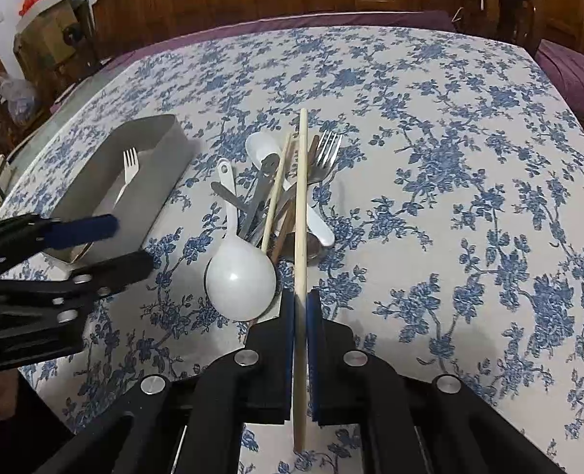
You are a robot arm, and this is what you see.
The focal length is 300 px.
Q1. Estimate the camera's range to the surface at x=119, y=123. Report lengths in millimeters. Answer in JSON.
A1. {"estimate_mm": 467}

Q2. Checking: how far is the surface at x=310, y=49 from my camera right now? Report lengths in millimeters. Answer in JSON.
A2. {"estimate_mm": 474}

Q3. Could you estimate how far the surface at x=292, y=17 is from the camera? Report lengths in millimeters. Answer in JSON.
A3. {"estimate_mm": 985}

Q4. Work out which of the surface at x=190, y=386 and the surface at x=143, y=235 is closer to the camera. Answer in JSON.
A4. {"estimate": "surface at x=190, y=386"}

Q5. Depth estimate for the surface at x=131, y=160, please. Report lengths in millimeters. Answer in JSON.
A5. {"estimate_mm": 345}

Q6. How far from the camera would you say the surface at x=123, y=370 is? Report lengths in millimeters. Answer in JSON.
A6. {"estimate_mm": 205}

